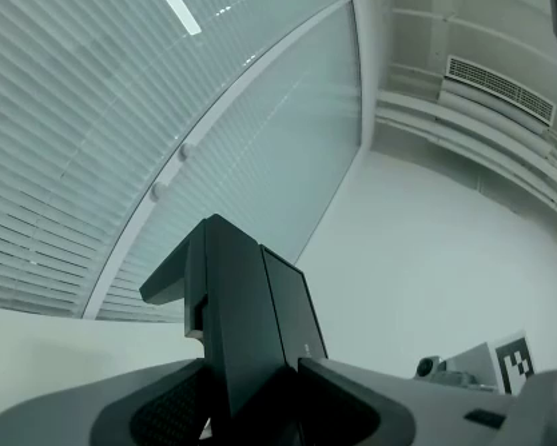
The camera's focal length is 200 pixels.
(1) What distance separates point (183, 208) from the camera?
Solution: approximately 47.0 cm
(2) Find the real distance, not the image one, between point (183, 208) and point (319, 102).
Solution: approximately 73.5 cm
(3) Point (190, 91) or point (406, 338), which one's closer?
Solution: point (190, 91)
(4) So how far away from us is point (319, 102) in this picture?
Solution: approximately 83.8 cm
